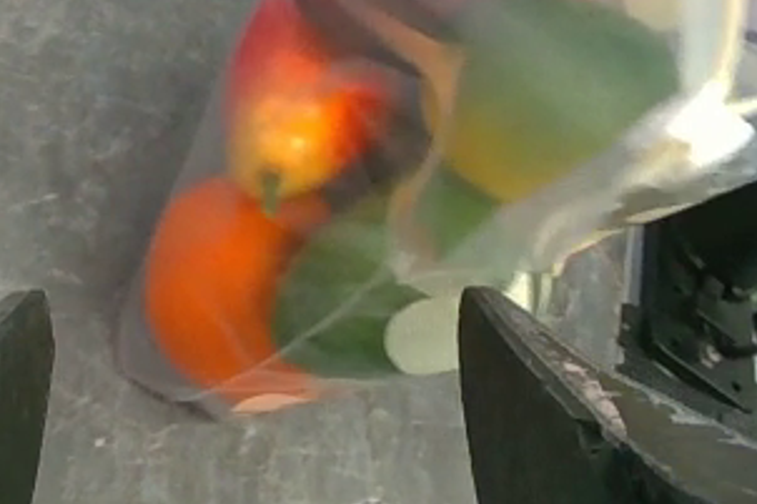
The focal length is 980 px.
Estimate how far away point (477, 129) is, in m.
0.202
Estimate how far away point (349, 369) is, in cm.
25.8
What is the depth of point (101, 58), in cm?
41.4
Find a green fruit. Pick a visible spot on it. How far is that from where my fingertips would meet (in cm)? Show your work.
Where the fingertips would meet: at (250, 308), depth ~ 14.9 cm
Green fruit: at (337, 302), depth ~ 24.5 cm
Ahead = object depth - fingertip depth = 24.5 - 14.9 = 9.6 cm
Right of the fingertips ~ 2.0 cm
Down from the fingertips ~ 1.1 cm
Straight-line distance = sqrt(ahead**2 + right**2 + down**2) = sqrt(9.6**2 + 2.0**2 + 1.1**2) = 9.9 cm
